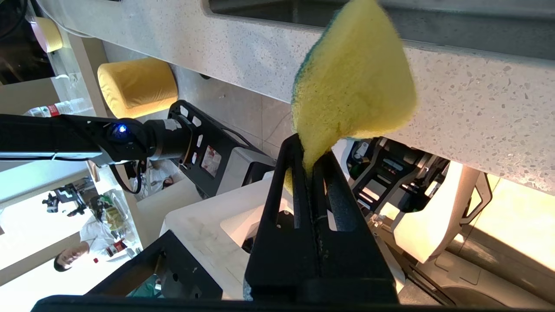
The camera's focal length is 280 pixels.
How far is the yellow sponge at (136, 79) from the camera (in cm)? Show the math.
Actual size ≈ 40.8 cm
Edge pixels: (134, 60), (142, 115)
Apparent size = √((142 − 134)² + (115 − 60)²) = 56 px
Distance from the camera = focal length × actual size / apparent size = 280 × 40.8 / 56 = 204.0 cm
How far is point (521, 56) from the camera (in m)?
0.220
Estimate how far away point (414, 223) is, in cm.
103.5
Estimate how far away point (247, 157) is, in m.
0.527
